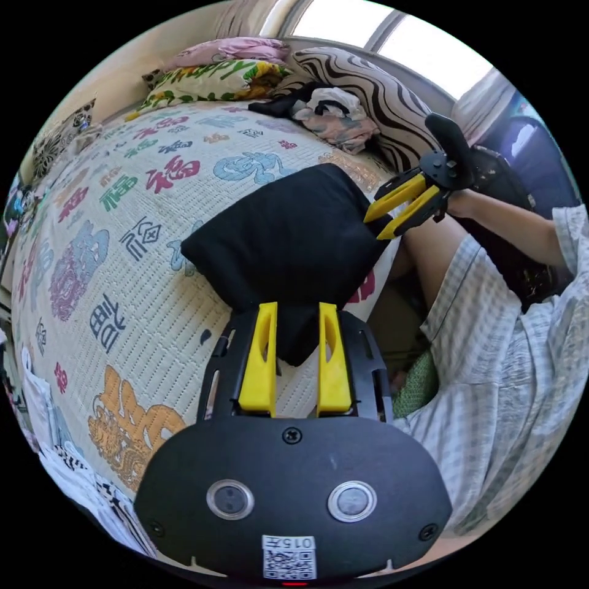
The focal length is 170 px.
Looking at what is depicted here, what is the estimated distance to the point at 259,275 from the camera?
18.9cm

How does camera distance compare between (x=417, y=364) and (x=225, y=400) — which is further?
(x=417, y=364)

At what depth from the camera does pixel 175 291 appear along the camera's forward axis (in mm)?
187

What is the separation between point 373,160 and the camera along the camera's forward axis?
0.46 meters

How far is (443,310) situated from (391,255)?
0.17 metres

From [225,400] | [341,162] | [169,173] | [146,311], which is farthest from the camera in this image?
[341,162]

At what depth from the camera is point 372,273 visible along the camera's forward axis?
293 millimetres

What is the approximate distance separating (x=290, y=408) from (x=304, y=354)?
0.242ft

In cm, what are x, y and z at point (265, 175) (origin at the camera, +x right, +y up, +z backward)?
(-6.1, 24.6, -28.3)

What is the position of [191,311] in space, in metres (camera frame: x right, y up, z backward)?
(-0.130, -0.013, -0.187)

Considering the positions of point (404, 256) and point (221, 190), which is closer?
point (221, 190)

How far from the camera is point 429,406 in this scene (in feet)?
0.63

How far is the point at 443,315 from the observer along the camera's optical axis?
0.846 feet

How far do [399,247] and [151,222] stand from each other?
1.842ft

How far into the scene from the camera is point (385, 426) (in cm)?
4.6

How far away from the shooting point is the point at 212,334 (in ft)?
0.61

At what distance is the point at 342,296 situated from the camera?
0.730 feet

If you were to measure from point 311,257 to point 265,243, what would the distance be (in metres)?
0.06

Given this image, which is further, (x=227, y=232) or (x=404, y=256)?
(x=404, y=256)

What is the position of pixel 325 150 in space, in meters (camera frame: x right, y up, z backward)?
(0.084, 0.445, -0.388)

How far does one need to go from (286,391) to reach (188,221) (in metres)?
0.28

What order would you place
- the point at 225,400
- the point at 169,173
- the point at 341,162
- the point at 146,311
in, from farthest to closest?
the point at 341,162 > the point at 169,173 > the point at 146,311 > the point at 225,400

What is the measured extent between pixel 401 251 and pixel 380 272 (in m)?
0.18
